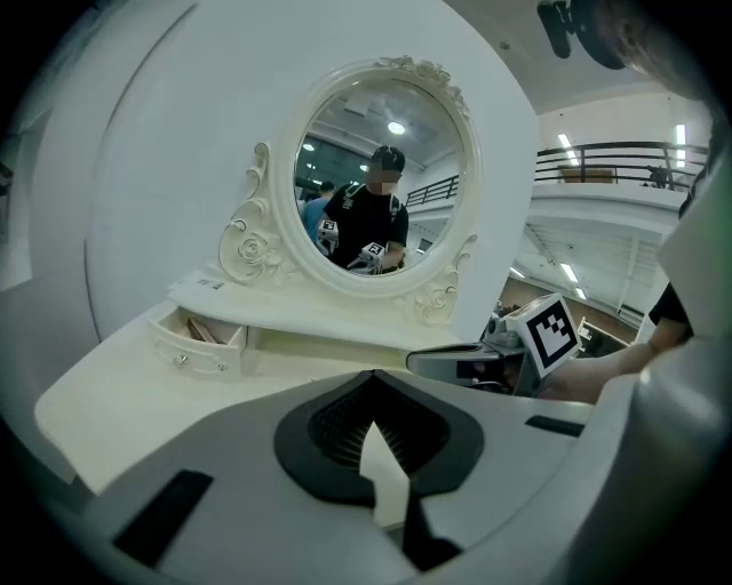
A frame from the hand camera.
Seen from the camera, which is farther off, point (291, 206) or point (414, 343)? Use a full sentence. Answer: Given point (291, 206) and point (414, 343), the farther one from the lens is point (414, 343).
Given point (279, 198) and point (526, 298), return the one closer to the camera. Use a full sentence. Answer: Comparing point (279, 198) and point (526, 298), the smaller distance from the camera belongs to point (279, 198).
Depth-wise, point (430, 352) or point (293, 400): which comes first? Use a full sentence. Answer: Comparing how far point (430, 352) and point (293, 400) are from the camera, the nearer is point (293, 400).
Measure how far point (279, 198) and point (526, 298) are from each other. Use a full sentence. Answer: Point (279, 198) and point (526, 298) sit about 230.7 inches from each other.
Find the depth of point (523, 288). Use a full sentence. Answer: The distance between the lens and point (523, 288) is 152.9 inches.
